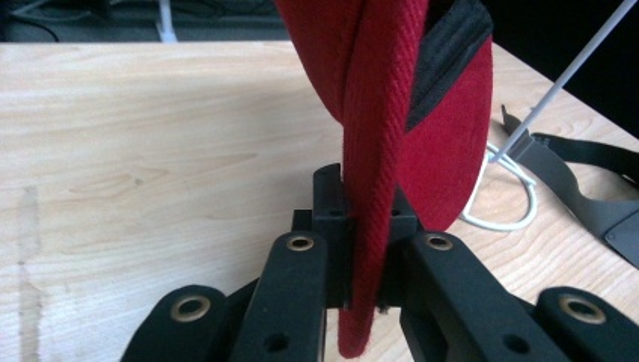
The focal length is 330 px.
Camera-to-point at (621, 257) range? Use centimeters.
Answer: 30.2 centimeters
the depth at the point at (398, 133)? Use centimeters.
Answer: 7.4 centimeters
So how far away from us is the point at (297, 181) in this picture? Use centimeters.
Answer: 27.2 centimeters
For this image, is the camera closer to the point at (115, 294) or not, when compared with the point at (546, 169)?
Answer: Yes
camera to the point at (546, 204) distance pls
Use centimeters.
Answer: 32.9 centimeters
